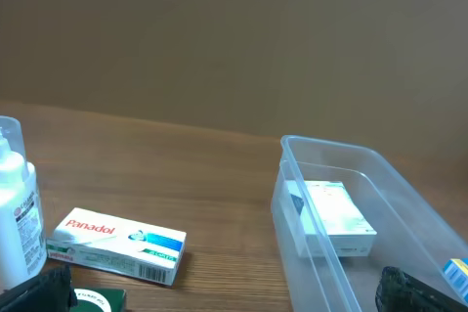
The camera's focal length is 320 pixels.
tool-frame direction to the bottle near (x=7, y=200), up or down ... Down.
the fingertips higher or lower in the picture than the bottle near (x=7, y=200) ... Lower.
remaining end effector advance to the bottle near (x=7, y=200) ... 0.12 meters.
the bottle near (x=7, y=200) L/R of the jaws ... Left.
